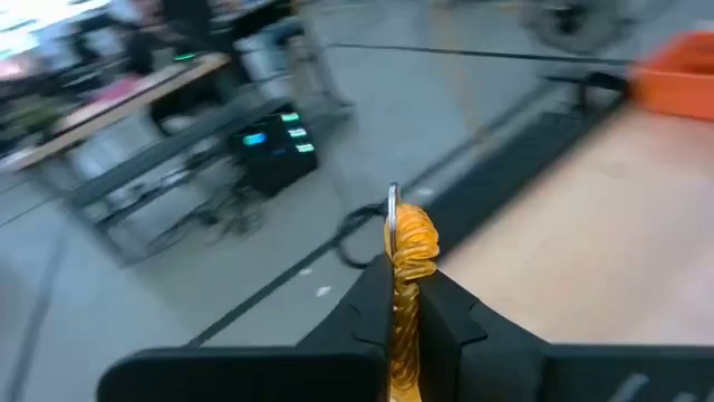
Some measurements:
please estimate depth for the low bench at (134, 99)
2.09 metres
please estimate depth for the orange-yellow spring keychain at (409, 251)
0.09 metres
please estimate depth for the spot at (664, 279)
0.29 metres
please estimate depth for the spot at (97, 168)
2.34 metres
